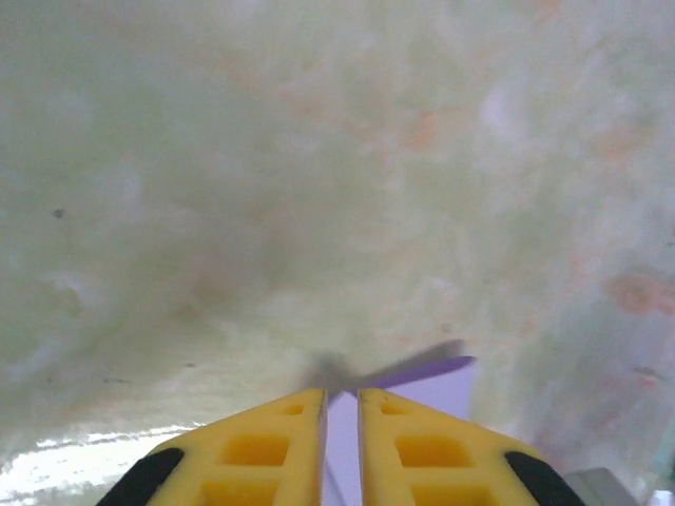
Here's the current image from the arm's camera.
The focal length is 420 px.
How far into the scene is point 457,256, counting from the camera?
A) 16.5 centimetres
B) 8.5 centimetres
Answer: A
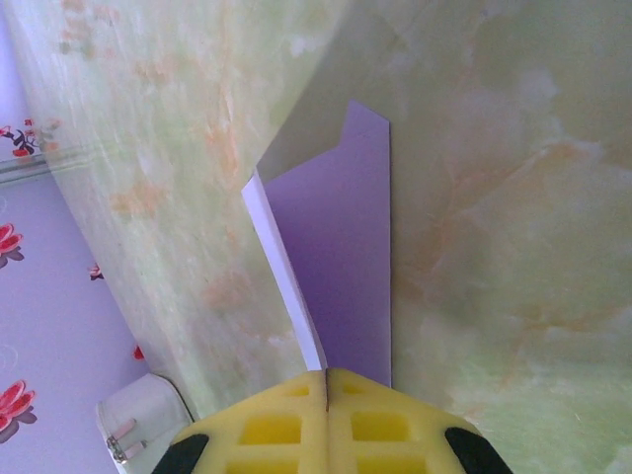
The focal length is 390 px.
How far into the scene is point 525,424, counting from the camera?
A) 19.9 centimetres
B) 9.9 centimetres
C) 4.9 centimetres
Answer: B
